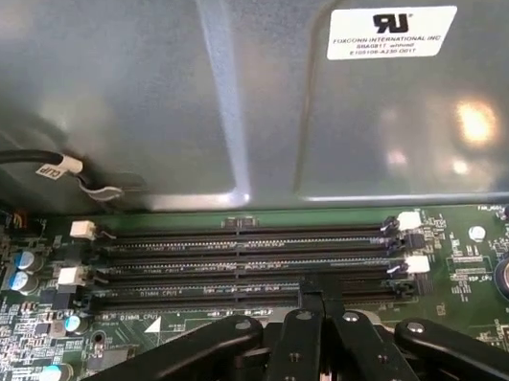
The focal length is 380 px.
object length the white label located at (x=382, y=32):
3.0 cm
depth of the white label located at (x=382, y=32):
9.4 cm
